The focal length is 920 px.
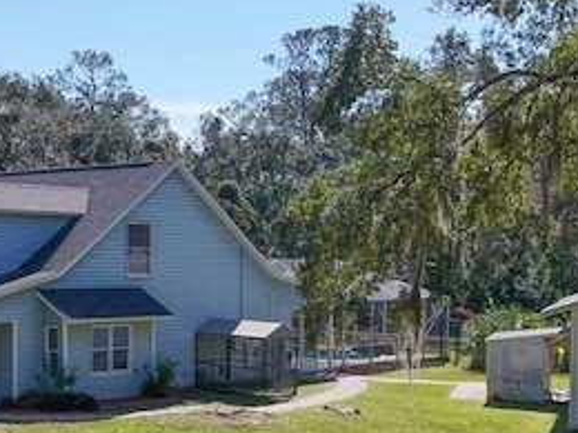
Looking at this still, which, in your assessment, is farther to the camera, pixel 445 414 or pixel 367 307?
pixel 367 307

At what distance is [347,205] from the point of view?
37.0 feet

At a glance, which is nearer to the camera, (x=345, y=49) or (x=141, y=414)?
(x=345, y=49)

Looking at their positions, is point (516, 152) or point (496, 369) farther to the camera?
point (496, 369)

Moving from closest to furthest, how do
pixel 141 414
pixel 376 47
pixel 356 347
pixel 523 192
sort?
1. pixel 376 47
2. pixel 523 192
3. pixel 141 414
4. pixel 356 347

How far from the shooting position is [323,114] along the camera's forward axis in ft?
39.9

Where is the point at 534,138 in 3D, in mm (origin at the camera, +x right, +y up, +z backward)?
(3128, 972, -11903)

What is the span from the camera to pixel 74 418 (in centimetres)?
1675

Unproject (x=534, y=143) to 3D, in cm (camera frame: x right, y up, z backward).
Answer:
(315, 92, -1199)

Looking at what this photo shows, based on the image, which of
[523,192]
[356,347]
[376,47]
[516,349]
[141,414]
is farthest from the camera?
[356,347]

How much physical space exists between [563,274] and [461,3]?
28.8 m

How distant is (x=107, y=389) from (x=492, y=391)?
8.93 m

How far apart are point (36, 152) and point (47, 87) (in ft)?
29.1

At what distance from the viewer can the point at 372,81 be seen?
38.2ft

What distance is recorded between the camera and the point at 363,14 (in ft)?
41.1

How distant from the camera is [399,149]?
37.2ft

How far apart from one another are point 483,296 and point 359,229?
32.6 meters

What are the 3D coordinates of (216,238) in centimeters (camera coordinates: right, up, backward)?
(-181, -58, -2293)

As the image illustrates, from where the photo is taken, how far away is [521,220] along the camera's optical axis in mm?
16203

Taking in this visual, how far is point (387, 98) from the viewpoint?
1158 centimetres

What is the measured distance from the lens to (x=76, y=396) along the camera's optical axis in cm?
1795

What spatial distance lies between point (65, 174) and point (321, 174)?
1433 cm

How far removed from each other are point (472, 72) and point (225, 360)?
498 inches
